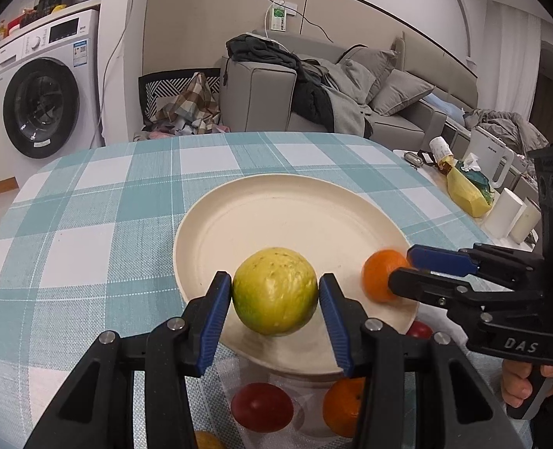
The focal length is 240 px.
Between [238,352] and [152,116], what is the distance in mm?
1583

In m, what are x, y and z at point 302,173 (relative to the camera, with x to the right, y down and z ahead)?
(0.035, -0.068, 0.316)

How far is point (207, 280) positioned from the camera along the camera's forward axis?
0.542ft

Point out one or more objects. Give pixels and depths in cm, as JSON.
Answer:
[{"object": "red fruit", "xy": [262, 406], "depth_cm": 8.8}, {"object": "cream plate", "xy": [281, 206], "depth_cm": 24.2}, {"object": "yellow-green round fruit", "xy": [275, 291], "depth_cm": 10.4}]

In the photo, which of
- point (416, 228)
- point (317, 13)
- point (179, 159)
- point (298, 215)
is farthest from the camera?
point (317, 13)

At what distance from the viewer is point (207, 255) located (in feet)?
0.60

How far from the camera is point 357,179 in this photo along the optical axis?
1.080 ft

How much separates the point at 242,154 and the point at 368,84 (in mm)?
1158

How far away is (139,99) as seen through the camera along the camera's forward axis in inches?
44.09

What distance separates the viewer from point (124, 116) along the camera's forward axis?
0.84 meters

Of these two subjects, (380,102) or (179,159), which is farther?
(380,102)

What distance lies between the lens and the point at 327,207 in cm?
25.0

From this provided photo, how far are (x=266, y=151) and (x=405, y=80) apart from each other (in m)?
1.37

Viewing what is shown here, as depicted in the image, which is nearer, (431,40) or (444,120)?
(444,120)

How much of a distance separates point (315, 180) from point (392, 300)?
150mm

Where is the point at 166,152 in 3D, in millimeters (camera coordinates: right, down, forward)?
(-161, -105, 311)

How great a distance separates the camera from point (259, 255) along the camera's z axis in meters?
0.12

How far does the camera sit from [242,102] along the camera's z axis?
872 millimetres
